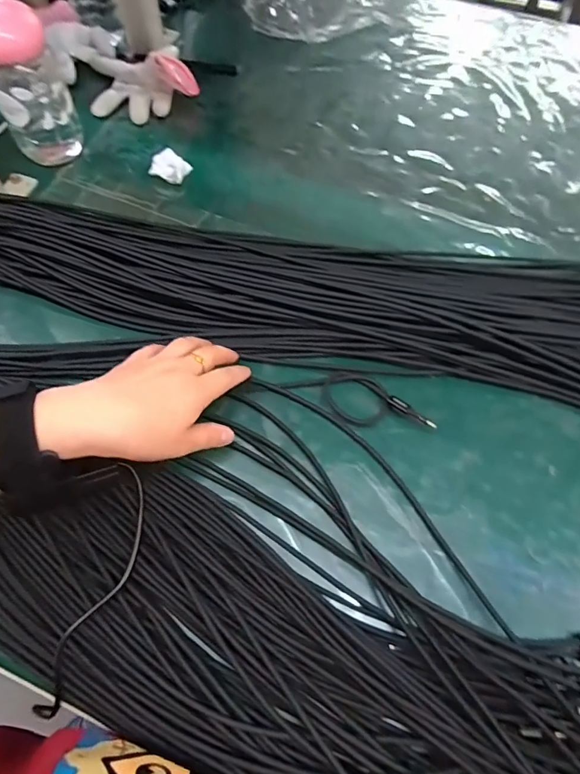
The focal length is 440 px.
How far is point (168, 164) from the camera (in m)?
0.48
